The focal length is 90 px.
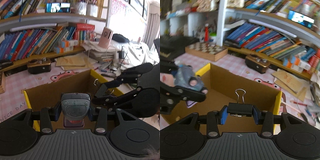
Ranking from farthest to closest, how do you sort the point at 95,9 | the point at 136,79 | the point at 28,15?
the point at 95,9
the point at 28,15
the point at 136,79

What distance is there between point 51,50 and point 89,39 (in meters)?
0.330

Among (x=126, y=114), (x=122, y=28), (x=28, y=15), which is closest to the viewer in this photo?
(x=126, y=114)

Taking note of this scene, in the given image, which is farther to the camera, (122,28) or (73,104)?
(122,28)

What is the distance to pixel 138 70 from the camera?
0.169 meters

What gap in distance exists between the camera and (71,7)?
0.463 m

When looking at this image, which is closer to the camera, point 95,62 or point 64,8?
point 64,8

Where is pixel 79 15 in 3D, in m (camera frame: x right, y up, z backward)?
(0.004, 0.439, -0.520)

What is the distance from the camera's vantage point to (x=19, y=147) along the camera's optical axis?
35 millimetres

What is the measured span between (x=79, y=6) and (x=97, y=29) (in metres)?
0.493

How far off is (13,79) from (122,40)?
1388 millimetres

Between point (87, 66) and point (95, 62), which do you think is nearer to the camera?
point (87, 66)

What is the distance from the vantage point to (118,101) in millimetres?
143

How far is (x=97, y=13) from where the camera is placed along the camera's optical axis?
598 millimetres

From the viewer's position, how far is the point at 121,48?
2.250 feet

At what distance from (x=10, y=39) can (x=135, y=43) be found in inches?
86.72

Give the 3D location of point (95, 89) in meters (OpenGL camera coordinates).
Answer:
(0.059, -0.036, -0.339)

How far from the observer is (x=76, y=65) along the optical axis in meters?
0.569

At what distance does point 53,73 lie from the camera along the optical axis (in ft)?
1.619

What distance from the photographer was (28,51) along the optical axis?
1.731ft

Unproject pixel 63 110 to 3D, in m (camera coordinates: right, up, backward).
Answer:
(-0.020, -0.038, -0.108)

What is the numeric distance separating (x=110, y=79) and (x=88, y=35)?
1.461 feet

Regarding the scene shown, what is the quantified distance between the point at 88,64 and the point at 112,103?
1.555 feet
